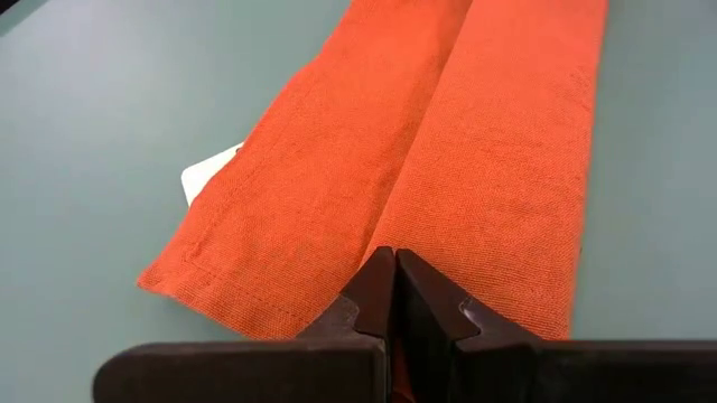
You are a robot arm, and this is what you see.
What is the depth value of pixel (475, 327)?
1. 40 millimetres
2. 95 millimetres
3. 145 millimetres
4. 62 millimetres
4. 62 millimetres
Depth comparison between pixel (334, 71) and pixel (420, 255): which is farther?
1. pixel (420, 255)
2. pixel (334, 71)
2. pixel (334, 71)
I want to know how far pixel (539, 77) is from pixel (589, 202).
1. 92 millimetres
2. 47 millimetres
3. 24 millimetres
2. 47 millimetres
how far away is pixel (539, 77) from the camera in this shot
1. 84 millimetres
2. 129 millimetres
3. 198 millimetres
2. 129 millimetres
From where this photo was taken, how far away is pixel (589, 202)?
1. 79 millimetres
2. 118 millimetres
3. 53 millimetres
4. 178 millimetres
2. 118 millimetres
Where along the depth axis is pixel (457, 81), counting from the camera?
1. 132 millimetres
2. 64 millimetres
1. 132 millimetres
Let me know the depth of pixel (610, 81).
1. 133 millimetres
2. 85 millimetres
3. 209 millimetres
1. 133 millimetres
